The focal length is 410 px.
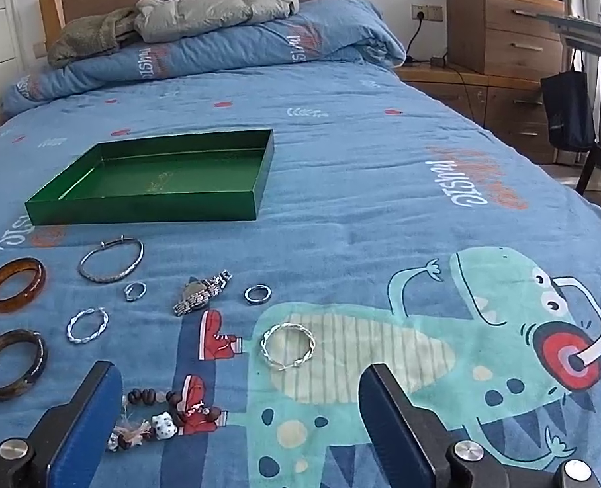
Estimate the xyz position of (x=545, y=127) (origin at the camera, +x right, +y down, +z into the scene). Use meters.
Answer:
(1.244, -0.581, 1.718)

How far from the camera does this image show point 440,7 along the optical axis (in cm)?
176.8

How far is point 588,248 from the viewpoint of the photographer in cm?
37.8

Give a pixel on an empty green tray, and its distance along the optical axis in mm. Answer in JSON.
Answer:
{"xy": [138, 208], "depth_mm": 429}

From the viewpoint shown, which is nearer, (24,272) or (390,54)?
(24,272)

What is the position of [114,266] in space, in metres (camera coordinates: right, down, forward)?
(-0.182, 0.021, 0.374)

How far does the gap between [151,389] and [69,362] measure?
0.280ft

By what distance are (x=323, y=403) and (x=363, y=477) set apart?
0.058 m

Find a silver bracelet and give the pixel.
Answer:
(110,260)

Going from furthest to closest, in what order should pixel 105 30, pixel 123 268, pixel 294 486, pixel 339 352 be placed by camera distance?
1. pixel 105 30
2. pixel 123 268
3. pixel 339 352
4. pixel 294 486

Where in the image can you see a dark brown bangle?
[10, 364]

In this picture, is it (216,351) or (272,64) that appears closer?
(216,351)

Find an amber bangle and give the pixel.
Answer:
(14, 284)

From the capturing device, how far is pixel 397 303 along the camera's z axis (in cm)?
32.3

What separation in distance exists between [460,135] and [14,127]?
4.136 ft

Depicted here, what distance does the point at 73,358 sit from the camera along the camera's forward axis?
27.9 centimetres

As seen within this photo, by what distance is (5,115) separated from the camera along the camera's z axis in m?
1.264

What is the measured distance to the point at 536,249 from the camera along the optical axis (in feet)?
1.230

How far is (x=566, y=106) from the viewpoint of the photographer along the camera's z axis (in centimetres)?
140.7

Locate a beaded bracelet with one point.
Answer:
[164, 416]

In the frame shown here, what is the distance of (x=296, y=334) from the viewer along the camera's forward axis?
0.301 metres

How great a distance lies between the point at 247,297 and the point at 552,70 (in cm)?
199.4
